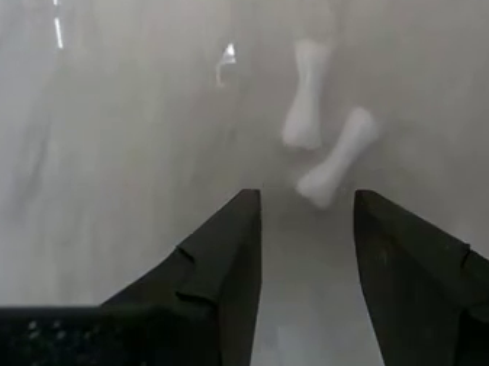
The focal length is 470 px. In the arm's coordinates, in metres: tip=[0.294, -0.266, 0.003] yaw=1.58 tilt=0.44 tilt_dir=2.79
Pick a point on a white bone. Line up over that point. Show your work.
White bone: at (318, 183)
Spot straight below the gripper: (305, 207)
Offset right in the picture: about 0.003 m
Offset up in the picture: about 0.006 m
Picture right, in the arm's axes = (cos(yaw), sin(yaw)) = (cos(1.58), sin(1.58)) = (-0.009, 1.000)
Picture up, in the arm's axes = (-sin(yaw), cos(yaw)) = (-1.000, -0.009)
Move = offset right * picture right + offset up * picture up = 0.003 * (-0.009, 1.000) + 0.006 * (-1.000, -0.009) = (-0.006, 0.003) m
Goal = tip + move = (0.294, -0.266) + (-0.006, 0.003) = (0.288, -0.263) m
Length of the move = sqrt((-0.006)^2 + 0.003^2) = 0.007 m
Already lined up (within 0.02 m)? 0.007 < 0.02, so yes
